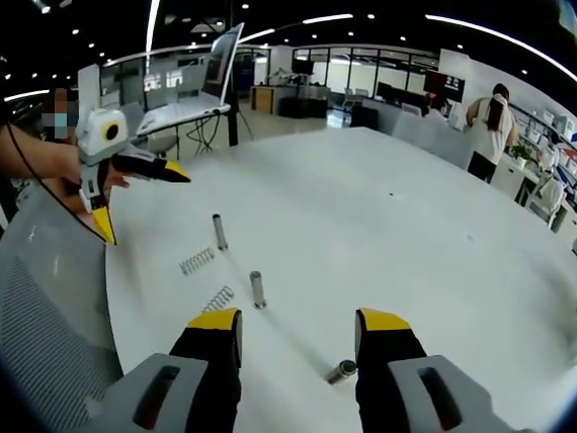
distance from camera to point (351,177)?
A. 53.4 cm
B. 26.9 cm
A. 53.4 cm

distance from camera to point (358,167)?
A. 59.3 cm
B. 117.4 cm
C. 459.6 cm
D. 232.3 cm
A. 59.3 cm

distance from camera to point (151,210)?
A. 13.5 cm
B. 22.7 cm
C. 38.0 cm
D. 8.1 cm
C. 38.0 cm

